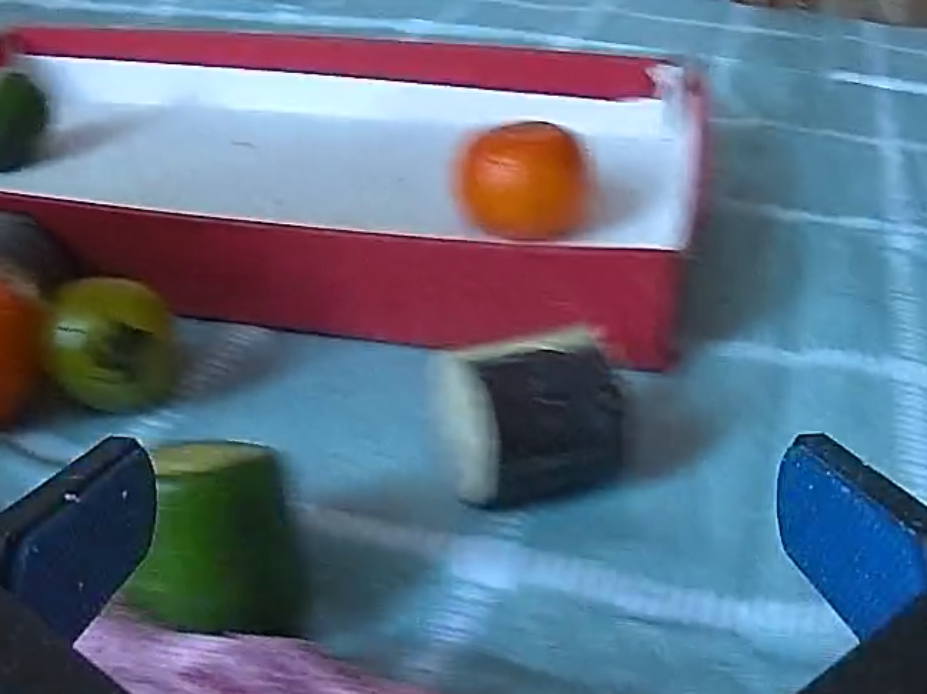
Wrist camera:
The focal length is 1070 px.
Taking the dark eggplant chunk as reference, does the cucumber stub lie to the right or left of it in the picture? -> left
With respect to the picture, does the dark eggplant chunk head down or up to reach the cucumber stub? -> down
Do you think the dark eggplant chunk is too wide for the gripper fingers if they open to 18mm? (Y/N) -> Y
